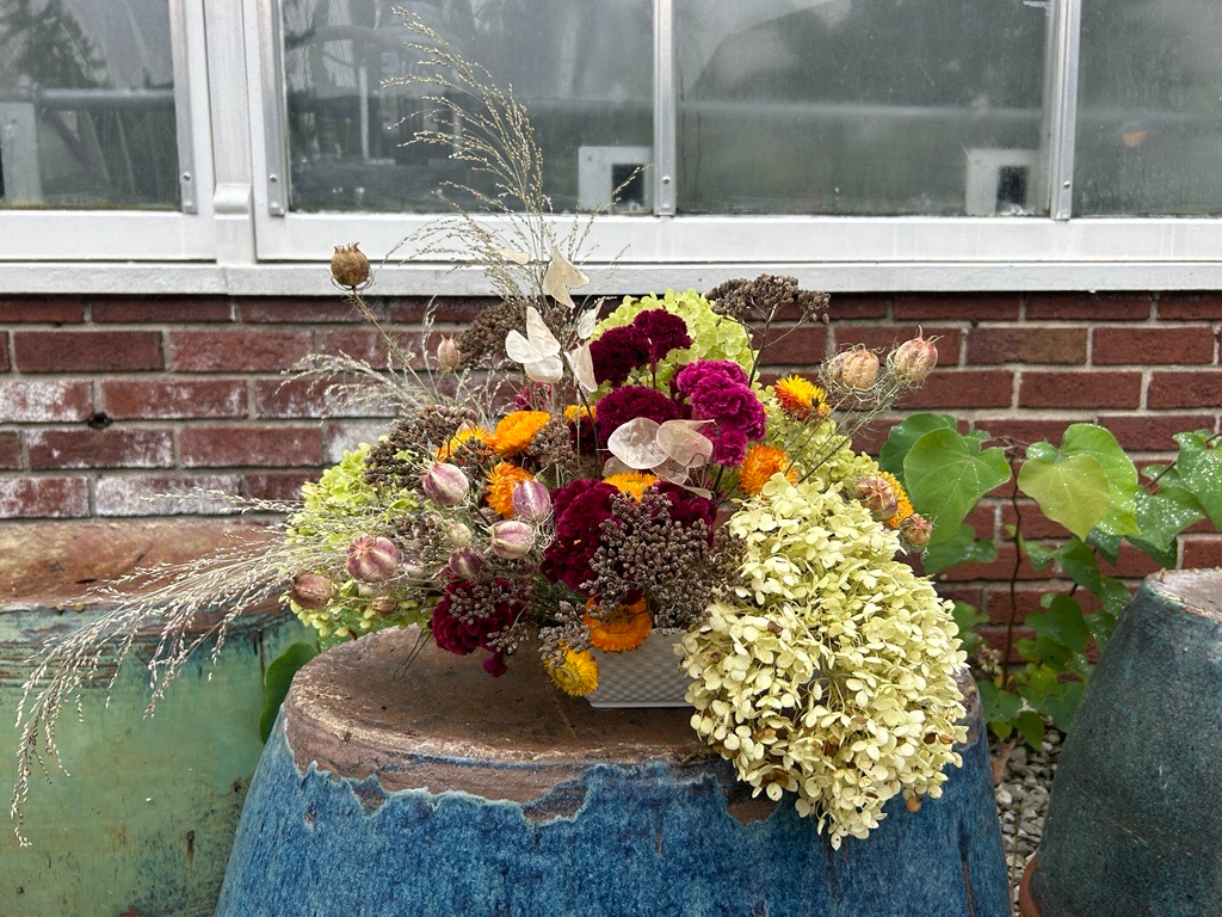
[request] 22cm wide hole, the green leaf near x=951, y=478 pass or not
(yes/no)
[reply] yes
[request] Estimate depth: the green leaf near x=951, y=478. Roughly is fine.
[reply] 144cm
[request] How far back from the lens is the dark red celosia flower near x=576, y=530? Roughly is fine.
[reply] 106cm
